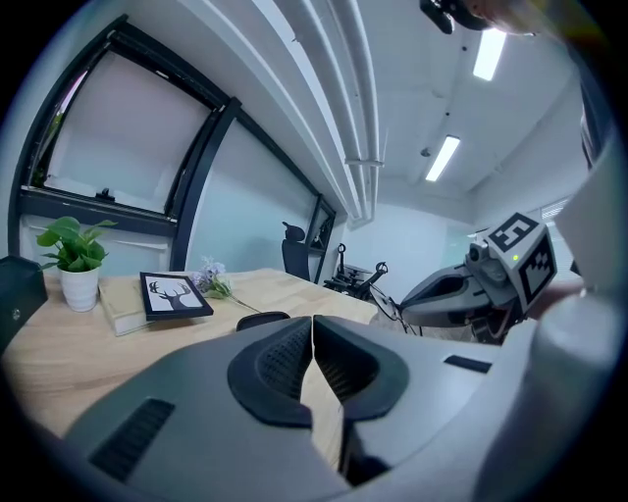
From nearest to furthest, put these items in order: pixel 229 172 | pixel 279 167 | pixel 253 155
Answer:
pixel 229 172
pixel 253 155
pixel 279 167

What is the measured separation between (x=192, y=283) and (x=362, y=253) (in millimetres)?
3642

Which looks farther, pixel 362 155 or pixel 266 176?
pixel 362 155

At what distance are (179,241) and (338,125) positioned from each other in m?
1.433

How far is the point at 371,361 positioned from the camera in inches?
2.04

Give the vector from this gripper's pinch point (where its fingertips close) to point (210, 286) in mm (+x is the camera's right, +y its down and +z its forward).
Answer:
(-343, 73, 307)

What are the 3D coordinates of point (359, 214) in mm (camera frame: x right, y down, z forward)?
(1109, -817, 3421)

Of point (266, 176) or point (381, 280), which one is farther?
point (381, 280)

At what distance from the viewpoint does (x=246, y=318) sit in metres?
0.325

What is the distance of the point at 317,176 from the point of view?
5.637 feet

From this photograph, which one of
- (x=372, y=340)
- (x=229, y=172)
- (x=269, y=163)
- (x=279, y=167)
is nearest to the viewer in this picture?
(x=372, y=340)

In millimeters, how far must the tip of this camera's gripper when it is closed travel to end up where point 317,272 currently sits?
3113

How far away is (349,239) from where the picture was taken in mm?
3755

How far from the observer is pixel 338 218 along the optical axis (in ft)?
10.395

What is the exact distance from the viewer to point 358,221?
374.2 cm

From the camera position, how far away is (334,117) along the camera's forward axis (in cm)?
95.0

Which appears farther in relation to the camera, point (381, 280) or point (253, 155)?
point (381, 280)

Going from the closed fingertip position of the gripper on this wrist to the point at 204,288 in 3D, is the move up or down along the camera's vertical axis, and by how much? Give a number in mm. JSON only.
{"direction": "down", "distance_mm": 79}

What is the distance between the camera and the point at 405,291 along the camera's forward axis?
3256 mm

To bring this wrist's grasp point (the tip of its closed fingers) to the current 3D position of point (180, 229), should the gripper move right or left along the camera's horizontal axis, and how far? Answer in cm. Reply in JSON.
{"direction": "left", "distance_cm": 72.1}

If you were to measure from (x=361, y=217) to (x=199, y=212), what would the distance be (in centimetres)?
349.7

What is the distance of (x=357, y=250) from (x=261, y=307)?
3.454 metres

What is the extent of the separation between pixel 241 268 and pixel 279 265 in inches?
23.21

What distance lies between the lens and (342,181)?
6.727ft

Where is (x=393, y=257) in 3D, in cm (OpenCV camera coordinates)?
(200.5, 23.3, 341.7)

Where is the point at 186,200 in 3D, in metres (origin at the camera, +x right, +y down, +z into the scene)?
(-0.671, -0.253, 0.624)

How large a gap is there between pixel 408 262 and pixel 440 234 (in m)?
1.139
